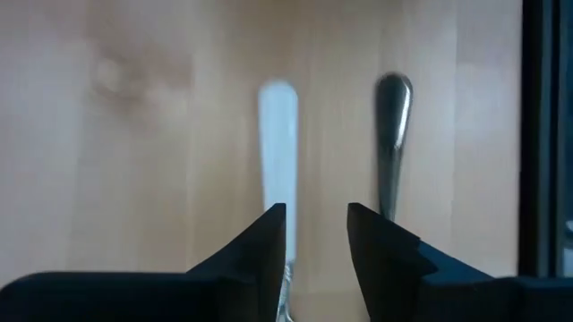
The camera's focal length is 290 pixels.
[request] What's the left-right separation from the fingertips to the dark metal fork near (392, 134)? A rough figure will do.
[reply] right: 0.05 m
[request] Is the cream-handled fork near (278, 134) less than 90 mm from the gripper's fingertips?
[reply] yes
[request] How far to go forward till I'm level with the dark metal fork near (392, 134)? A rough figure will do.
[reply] about 0.06 m
